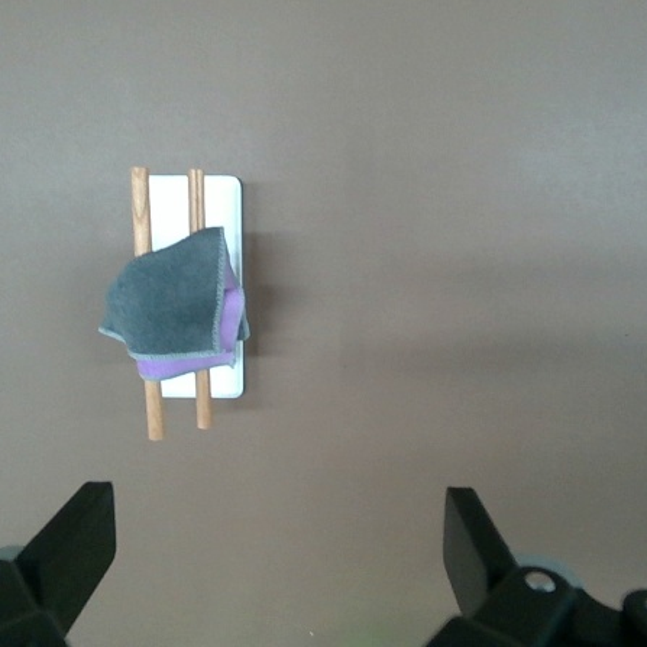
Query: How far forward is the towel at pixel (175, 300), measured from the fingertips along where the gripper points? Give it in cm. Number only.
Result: 30.4
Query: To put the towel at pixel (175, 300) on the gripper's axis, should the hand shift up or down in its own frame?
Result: up
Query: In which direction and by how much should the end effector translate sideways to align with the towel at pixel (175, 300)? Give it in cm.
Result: left 10.7
